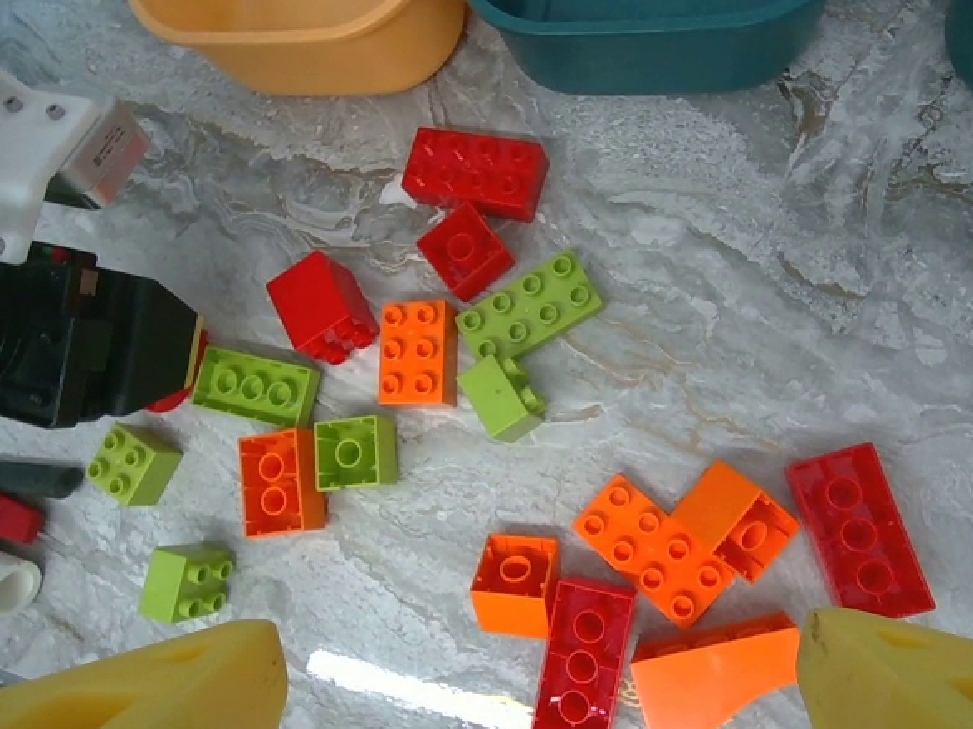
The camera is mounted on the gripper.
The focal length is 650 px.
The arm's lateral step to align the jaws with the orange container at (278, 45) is 11.4cm to the left.
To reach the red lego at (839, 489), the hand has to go right.
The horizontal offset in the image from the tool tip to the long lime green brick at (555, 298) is 1.0cm to the right.
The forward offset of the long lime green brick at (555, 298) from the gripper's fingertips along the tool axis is 21.6cm.
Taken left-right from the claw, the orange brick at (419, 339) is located 5.3cm to the left.
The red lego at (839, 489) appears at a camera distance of 24.6cm.
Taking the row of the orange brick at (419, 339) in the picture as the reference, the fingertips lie below it.
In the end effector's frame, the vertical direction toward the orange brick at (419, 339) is down.
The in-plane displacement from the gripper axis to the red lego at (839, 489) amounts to 11.6cm to the right and 6.4cm down.
